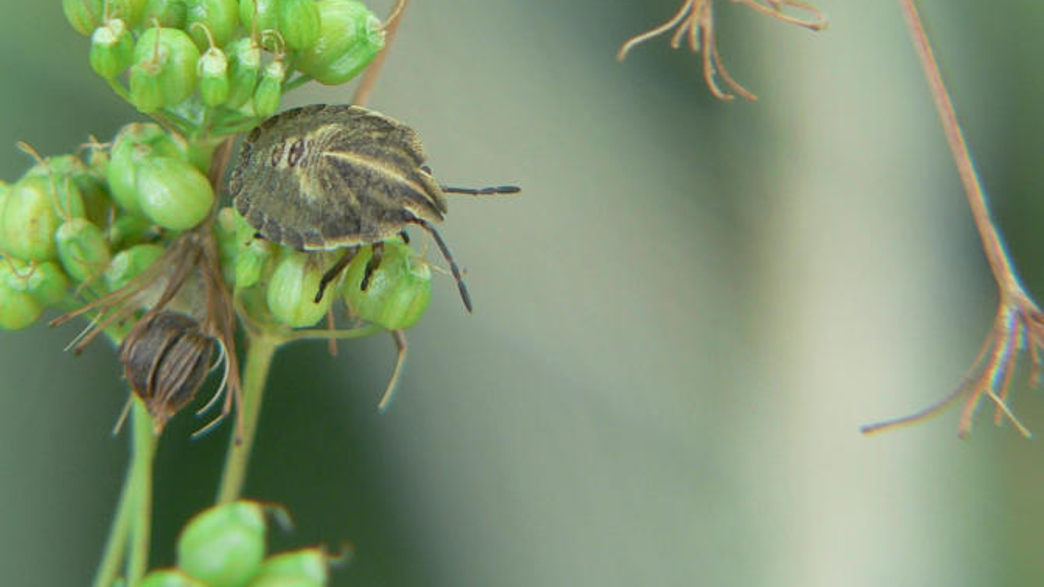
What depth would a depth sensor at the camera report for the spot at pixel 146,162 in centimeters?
6.5 cm.
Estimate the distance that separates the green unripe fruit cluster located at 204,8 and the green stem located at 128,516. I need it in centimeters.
2.0 cm.
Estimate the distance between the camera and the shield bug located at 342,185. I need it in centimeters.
6.4 cm.
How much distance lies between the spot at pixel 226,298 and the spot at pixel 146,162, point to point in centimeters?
0.6 cm.
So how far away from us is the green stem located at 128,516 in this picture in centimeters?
6.9 cm.
